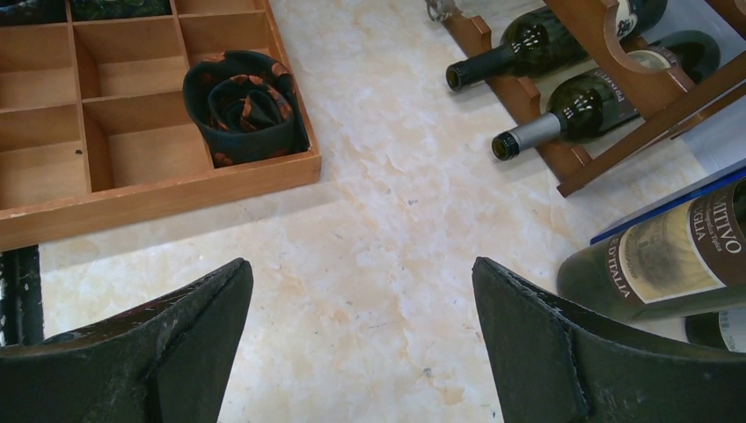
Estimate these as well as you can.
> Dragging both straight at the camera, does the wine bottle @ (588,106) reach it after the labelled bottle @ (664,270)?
Yes
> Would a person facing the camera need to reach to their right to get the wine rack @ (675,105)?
No
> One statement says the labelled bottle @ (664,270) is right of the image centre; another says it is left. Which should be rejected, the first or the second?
The second
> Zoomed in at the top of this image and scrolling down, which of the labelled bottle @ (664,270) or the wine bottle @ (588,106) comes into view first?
The wine bottle
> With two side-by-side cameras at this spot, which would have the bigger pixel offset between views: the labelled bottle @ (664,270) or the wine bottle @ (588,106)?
The labelled bottle
